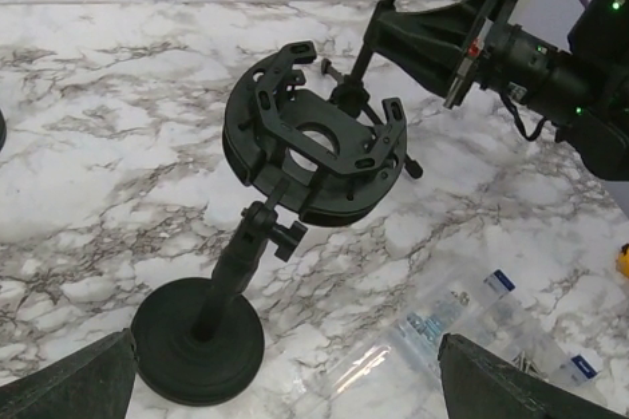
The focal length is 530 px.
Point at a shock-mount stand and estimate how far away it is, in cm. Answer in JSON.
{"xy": [196, 328], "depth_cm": 40.9}
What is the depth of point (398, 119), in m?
0.29
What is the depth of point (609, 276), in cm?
67.6
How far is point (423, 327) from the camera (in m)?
0.52
